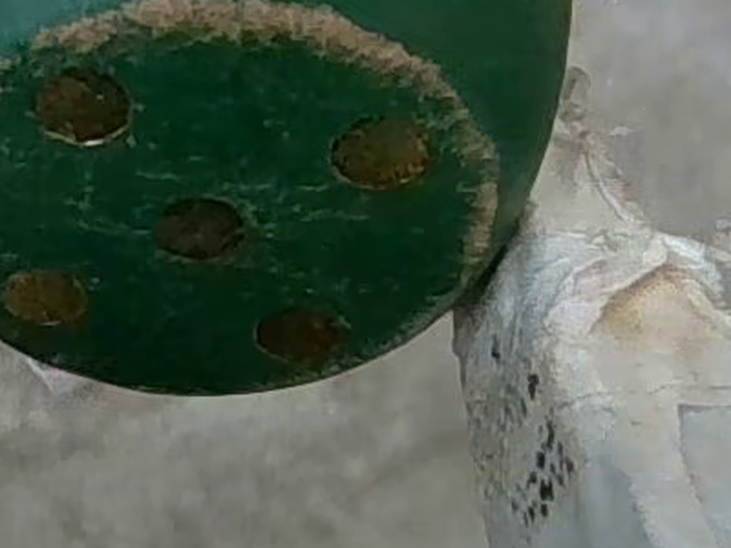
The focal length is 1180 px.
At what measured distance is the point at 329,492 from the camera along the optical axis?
2.352 ft

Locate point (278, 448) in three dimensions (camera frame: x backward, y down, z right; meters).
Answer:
(-0.721, 0.103, -0.054)

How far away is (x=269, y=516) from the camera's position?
704 millimetres

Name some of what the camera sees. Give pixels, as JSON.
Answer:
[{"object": "dark green die", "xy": [222, 22]}]

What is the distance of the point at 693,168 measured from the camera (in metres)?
0.849

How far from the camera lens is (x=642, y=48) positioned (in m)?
0.882

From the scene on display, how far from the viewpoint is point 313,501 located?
71.3 centimetres

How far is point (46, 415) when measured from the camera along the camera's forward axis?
70.3 centimetres

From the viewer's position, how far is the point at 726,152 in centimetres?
85.9

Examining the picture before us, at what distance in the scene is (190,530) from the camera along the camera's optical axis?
27.28 inches
